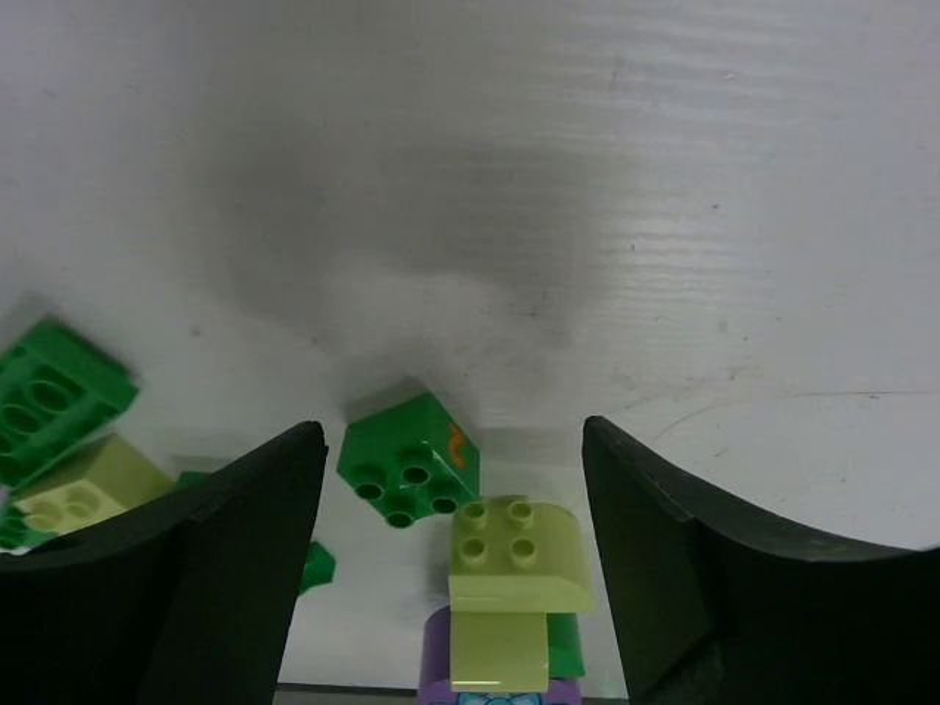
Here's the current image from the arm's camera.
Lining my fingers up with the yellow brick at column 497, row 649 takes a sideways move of 1.3 cm to the right.
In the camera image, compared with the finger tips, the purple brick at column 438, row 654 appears lower.
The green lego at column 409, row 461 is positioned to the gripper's left.
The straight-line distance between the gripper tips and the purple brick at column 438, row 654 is 12.6 cm.
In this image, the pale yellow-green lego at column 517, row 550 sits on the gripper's right.
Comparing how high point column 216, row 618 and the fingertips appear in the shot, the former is lower.
